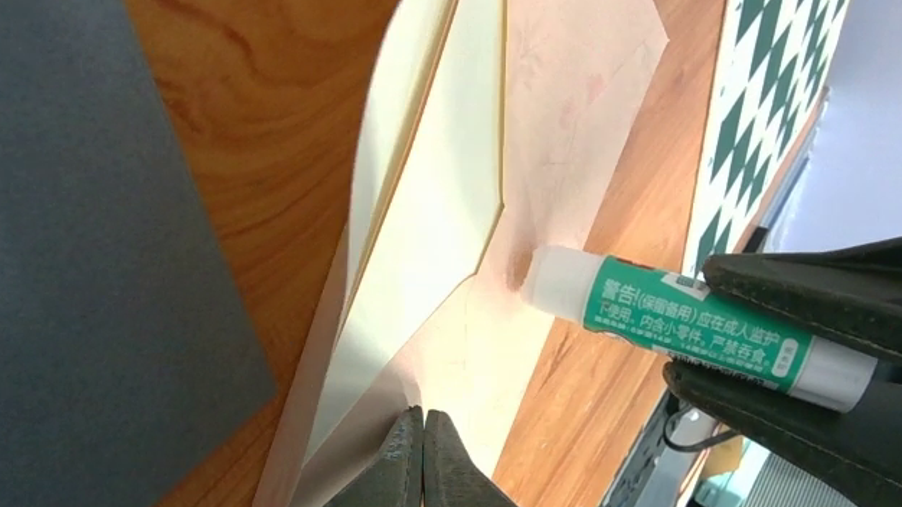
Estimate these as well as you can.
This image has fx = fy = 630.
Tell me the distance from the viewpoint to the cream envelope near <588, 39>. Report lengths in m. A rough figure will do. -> About 0.15 metres from the camera.
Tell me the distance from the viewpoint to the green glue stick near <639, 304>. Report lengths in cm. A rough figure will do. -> That's 14 centimetres.
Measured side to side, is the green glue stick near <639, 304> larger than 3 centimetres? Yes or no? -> No
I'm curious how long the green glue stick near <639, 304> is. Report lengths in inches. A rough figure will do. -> It's about 3 inches long.
